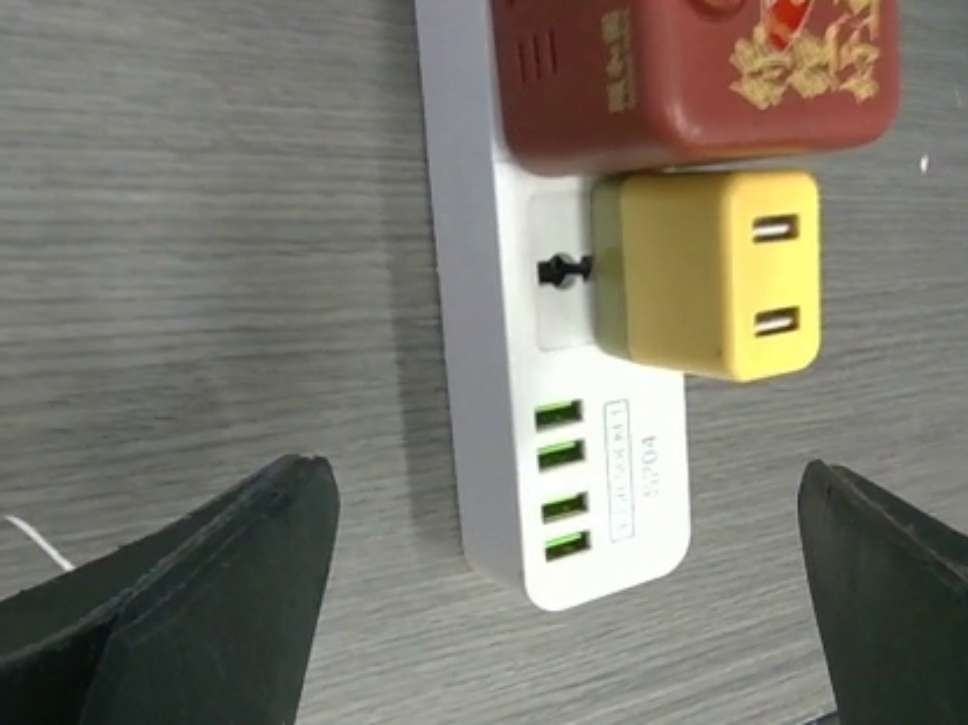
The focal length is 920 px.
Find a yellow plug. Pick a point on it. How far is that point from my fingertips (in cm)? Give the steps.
Where the fingertips would meet: at (564, 481), depth ≈ 14.9 cm
Yellow plug: at (712, 271), depth ≈ 17.2 cm
Ahead = object depth - fingertip depth = 17.2 - 14.9 = 2.3 cm
Right of the fingertips ≈ 2.7 cm
Down from the fingertips ≈ -3.6 cm
Straight-line distance = sqrt(ahead^2 + right^2 + down^2) = sqrt(2.3^2 + 2.7^2 + (-3.6)^2) = 5.1 cm
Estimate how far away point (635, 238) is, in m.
0.188
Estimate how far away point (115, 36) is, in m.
0.173
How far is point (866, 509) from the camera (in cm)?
11.7
